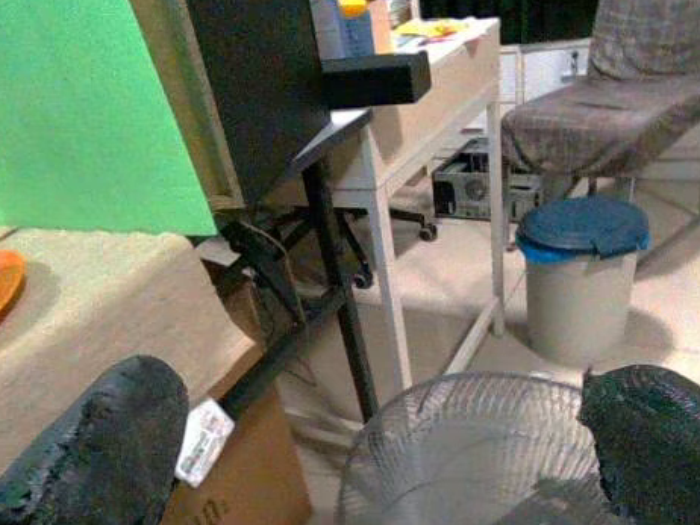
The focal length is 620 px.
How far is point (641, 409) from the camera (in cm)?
8.3
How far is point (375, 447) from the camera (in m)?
0.622
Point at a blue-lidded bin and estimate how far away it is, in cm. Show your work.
Position in the image: (579, 244)
Edge pixels: (526, 289), (634, 275)
Size in the image = sqrt((634 - 526)^2 + (289 - 275)^2) = 109 px
Actual size: about 19.9 cm
Depth = focal length * actual size / size in the image = 620 * 19.9 / 109 = 113.2 cm
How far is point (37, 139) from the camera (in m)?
0.541
